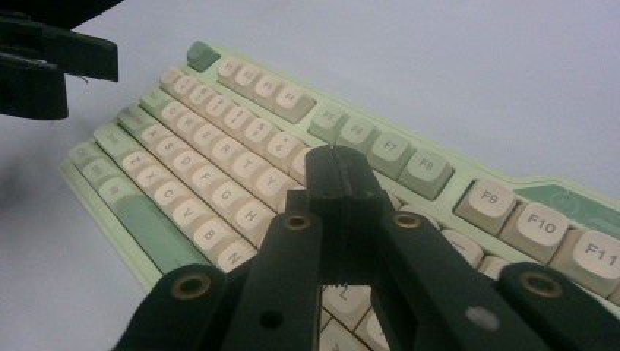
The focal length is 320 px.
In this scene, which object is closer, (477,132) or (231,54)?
(477,132)

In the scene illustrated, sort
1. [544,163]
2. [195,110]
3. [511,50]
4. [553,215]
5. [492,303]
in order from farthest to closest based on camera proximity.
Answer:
[511,50]
[195,110]
[544,163]
[553,215]
[492,303]

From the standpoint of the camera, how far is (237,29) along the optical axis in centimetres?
30.8

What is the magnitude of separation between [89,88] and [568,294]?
0.356 metres

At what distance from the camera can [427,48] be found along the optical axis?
0.797ft

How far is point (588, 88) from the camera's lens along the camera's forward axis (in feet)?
0.639

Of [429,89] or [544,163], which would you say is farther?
[429,89]

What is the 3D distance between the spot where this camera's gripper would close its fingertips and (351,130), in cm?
5.6

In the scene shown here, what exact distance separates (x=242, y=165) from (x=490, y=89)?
16.9cm

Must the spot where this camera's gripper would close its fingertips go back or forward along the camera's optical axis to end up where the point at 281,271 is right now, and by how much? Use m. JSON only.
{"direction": "back", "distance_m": 0.056}

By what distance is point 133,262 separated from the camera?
0.512ft

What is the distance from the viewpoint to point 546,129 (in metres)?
0.184

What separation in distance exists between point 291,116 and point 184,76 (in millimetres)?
89

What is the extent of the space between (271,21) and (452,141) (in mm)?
212

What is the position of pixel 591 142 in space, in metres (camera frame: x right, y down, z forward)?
(0.156, -0.018, 0.174)

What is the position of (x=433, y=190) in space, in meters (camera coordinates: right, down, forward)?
(0.054, 0.007, 0.138)

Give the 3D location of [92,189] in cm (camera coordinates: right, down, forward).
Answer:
(-12.7, 0.8, 18.6)

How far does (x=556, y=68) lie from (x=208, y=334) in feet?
0.851

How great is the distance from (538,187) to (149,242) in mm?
178

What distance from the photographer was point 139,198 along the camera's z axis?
172 mm

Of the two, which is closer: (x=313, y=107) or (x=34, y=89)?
(x=34, y=89)

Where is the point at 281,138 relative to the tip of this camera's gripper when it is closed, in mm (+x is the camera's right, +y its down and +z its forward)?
(-24, -26, 56)

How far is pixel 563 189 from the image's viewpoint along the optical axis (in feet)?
0.425

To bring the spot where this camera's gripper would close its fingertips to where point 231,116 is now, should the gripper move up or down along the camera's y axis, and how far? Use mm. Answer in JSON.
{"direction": "up", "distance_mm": 41}

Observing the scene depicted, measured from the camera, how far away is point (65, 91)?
144mm

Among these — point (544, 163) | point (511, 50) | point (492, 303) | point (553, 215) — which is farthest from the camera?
point (511, 50)

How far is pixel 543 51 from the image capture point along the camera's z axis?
0.219 m
